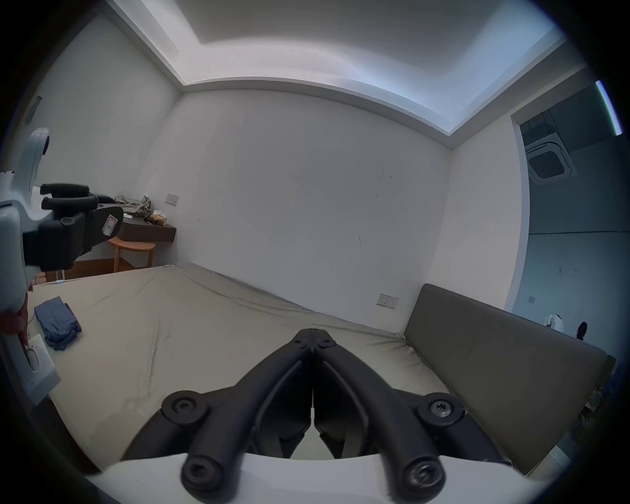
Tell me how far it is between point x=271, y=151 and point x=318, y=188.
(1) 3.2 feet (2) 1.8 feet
(2)
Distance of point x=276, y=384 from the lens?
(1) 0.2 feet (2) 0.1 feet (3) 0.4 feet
(1)
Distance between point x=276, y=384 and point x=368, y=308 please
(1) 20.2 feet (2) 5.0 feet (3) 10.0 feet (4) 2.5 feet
(2)
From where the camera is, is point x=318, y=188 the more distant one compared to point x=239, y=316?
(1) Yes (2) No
(1)
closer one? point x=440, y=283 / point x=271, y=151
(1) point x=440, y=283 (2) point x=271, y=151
(1)
